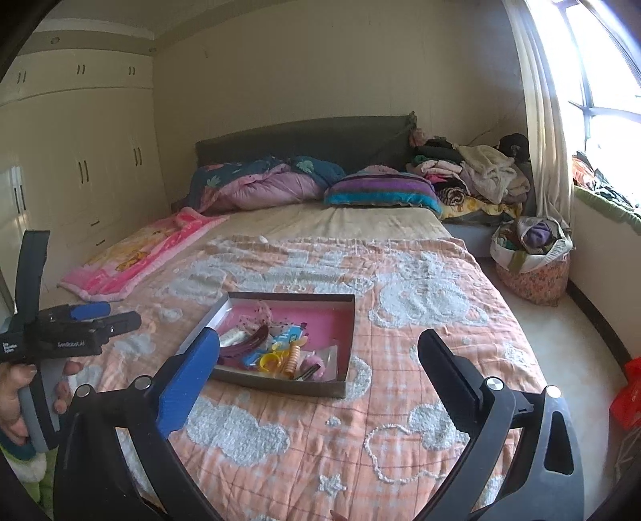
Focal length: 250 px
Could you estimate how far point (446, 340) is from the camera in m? Roughly 0.39m.
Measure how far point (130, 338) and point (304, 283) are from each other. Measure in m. Roughly 0.48m.
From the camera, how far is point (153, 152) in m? Roughly 2.31m.
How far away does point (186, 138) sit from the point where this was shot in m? Roughly 2.29m.
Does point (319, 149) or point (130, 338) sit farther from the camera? Point (319, 149).
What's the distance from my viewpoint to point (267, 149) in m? Roughly 2.11m.
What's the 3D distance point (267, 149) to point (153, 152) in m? Roughly 1.60m.
